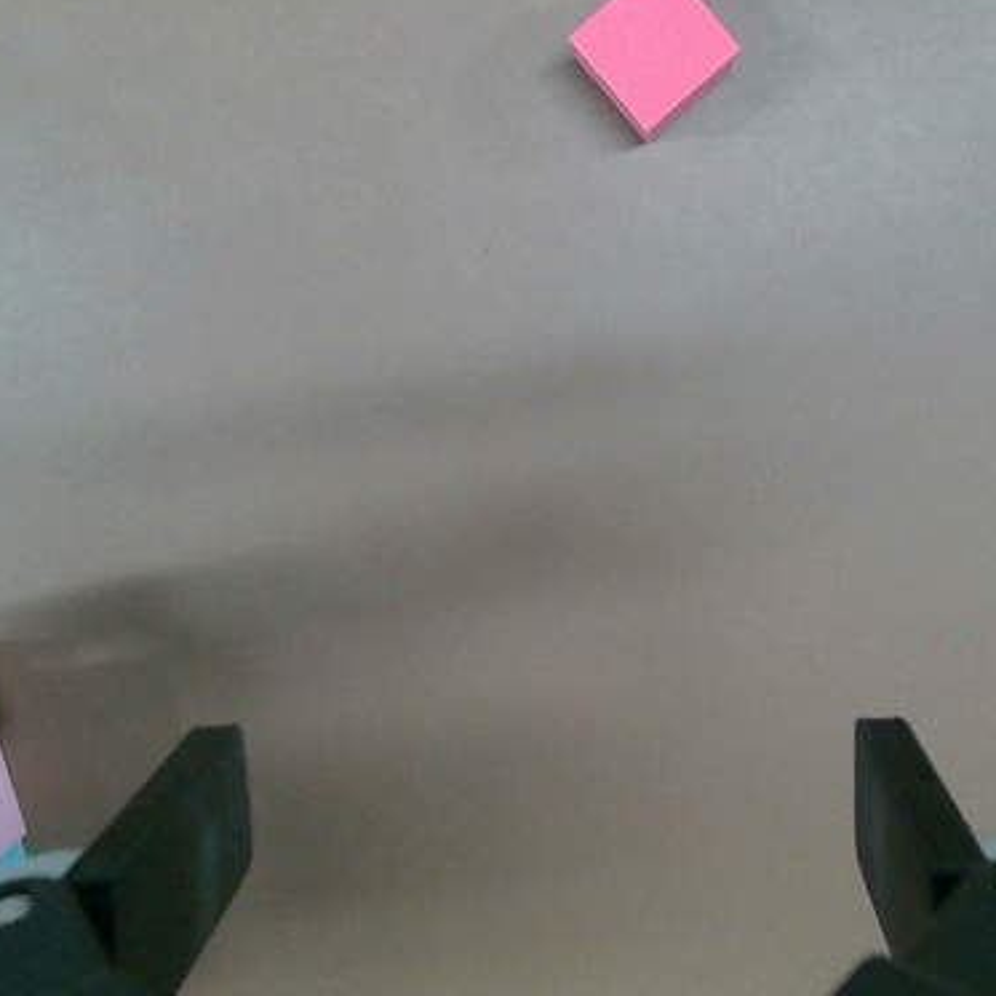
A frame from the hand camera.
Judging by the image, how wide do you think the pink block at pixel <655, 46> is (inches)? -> 2.4
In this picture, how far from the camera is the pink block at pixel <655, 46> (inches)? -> 19.2
